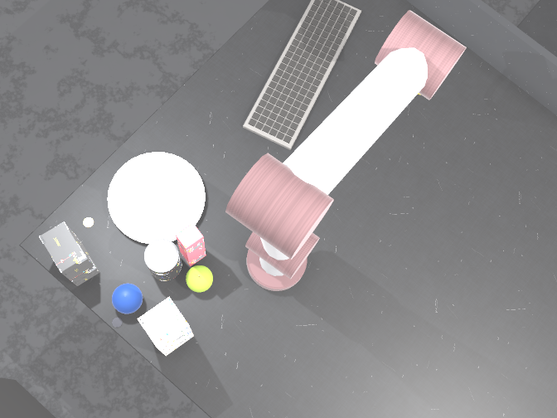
**Question:** I'd like the distance from the camera to point [138, 169].
**Answer:** Its depth is about 163 cm.

**Question:** Which of these two is further from the camera: the box at [69, 254], the plate at [156, 196]?
**Answer:** It would be the plate.

**Question:** So how far away from us is point [30, 260] in this picture?
**Answer:** Its depth is about 245 cm.

